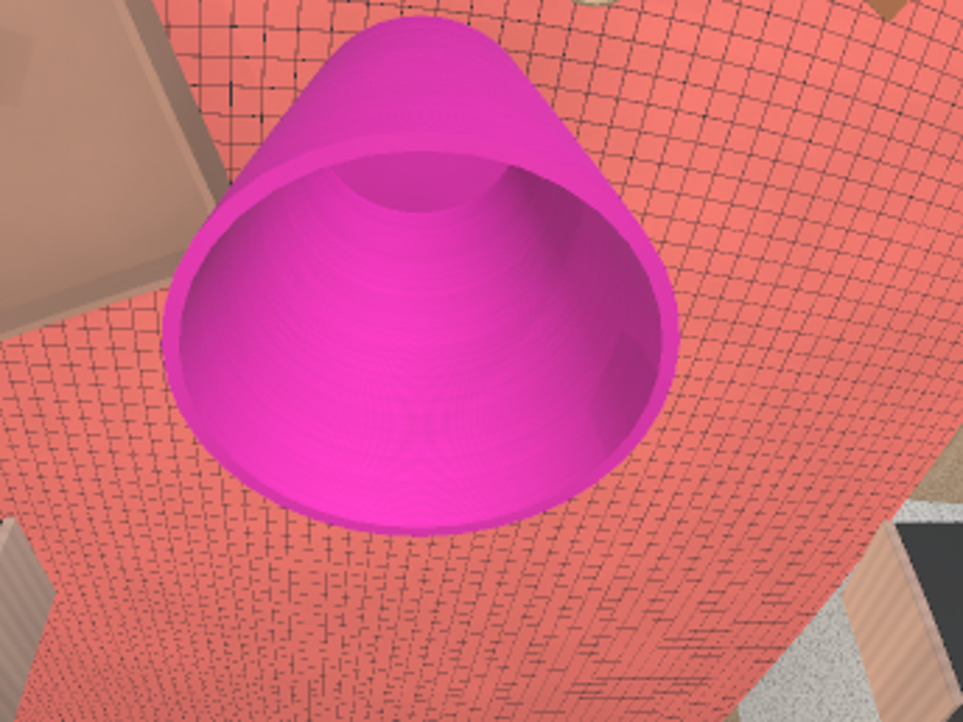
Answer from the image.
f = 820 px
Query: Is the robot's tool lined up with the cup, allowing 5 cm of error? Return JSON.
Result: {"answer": true}
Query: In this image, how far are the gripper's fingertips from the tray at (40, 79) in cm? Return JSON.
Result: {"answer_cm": 18.4}
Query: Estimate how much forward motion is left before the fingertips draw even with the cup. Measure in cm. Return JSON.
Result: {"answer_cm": 11.5}
